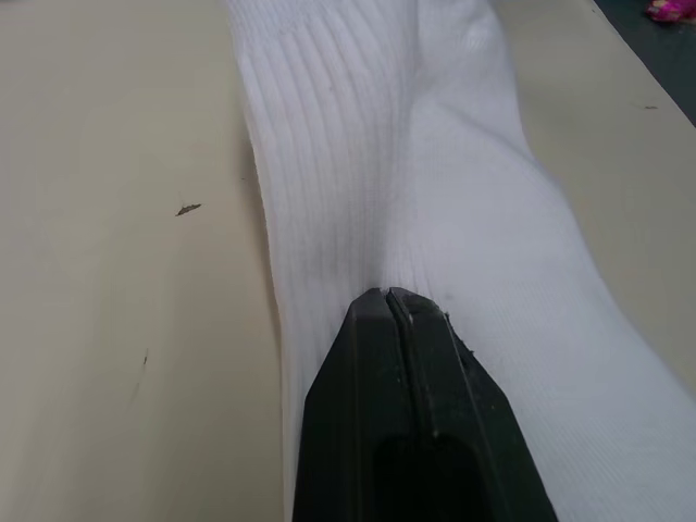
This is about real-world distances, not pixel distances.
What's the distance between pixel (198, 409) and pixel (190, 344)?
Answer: 1.5 centimetres
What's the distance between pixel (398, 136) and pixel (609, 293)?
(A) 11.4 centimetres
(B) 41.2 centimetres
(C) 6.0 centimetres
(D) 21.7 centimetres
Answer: (C)
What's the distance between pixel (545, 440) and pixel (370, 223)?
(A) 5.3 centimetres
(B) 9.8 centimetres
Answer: (A)
